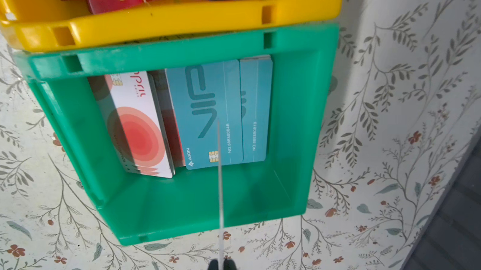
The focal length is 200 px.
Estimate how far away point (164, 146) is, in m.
0.168
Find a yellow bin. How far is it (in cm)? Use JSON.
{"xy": [44, 23], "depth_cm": 8.3}
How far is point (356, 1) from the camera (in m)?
0.162
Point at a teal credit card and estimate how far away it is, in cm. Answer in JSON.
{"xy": [204, 86], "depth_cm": 15.4}
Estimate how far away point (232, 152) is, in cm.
18.7
